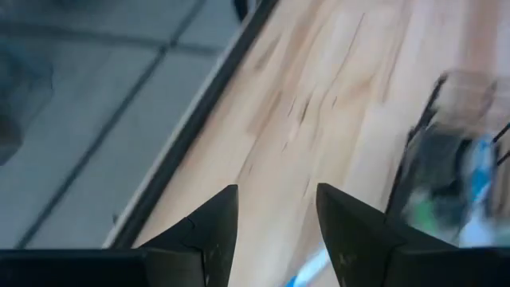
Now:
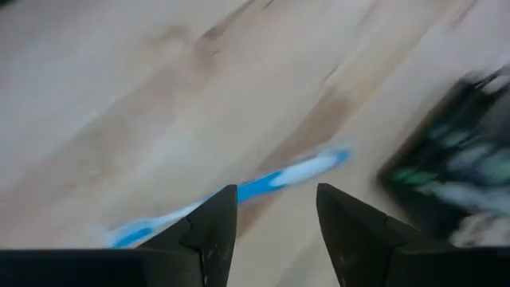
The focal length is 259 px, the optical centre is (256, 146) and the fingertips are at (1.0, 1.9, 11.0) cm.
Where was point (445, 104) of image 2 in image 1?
[410, 151]
